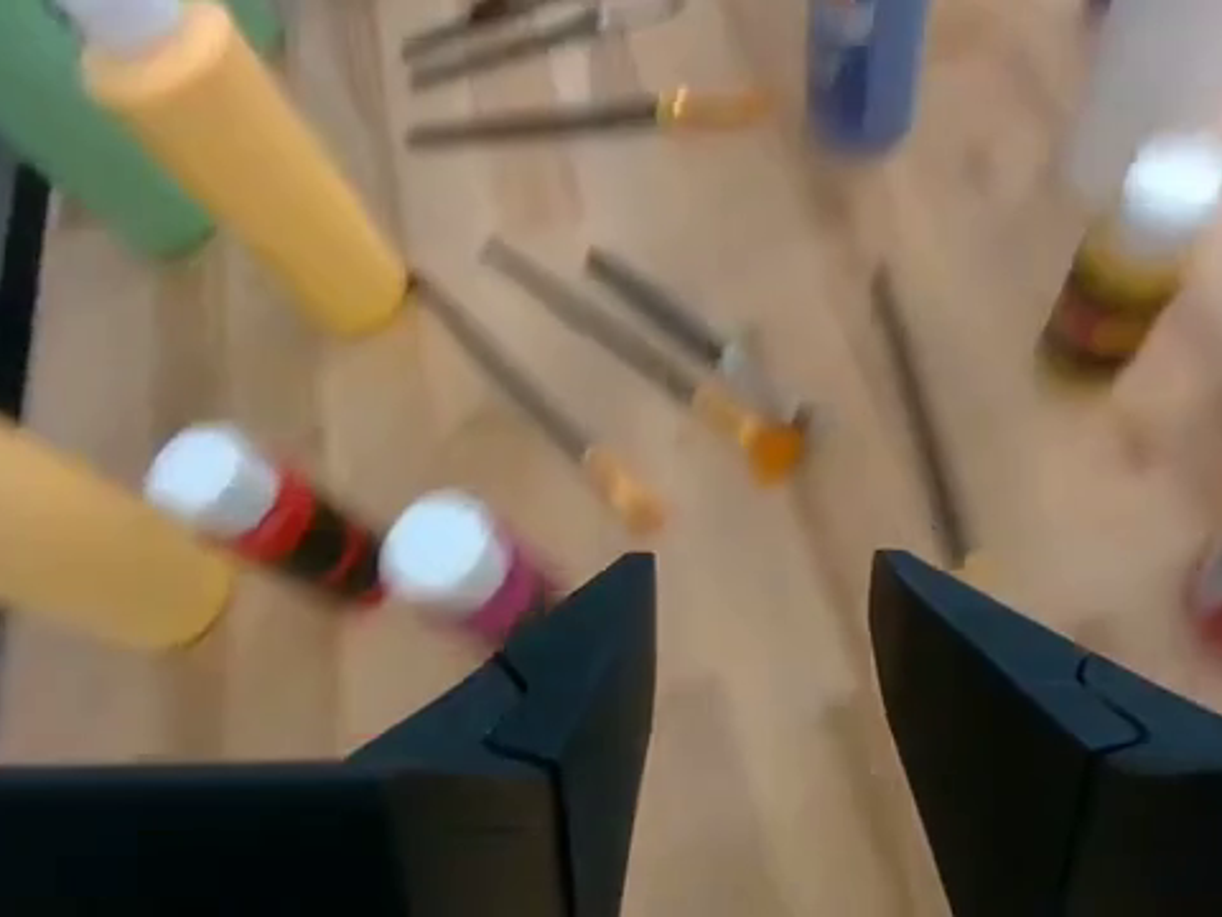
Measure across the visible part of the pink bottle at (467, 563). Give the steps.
Physical size ~ 2.9 cm
Opposite edges: (417, 608), (504, 530)
Apparent size = sqrt((504 - 417)**2 + (608 - 530)**2) = 117 px
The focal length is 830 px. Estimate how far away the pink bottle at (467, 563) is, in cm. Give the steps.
Depth = focal length * physical size / apparent size = 830 * 2.9 / 117 = 20.6 cm
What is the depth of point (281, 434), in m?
0.35
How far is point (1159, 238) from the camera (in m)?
0.23
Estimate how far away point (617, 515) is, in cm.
31.8
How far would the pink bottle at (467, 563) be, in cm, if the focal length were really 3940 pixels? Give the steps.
Depth = focal length * physical size / apparent size = 3940 * 2.9 / 117 = 97.7 cm
